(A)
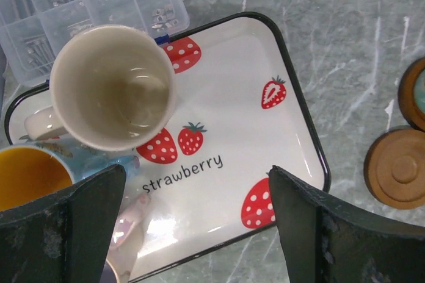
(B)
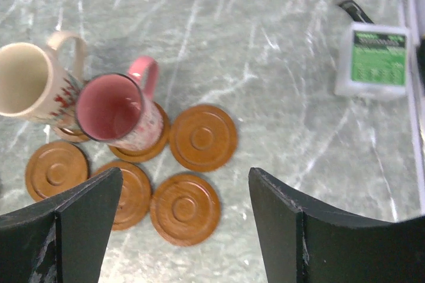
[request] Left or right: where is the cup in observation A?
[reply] left
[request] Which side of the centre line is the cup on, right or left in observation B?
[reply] left
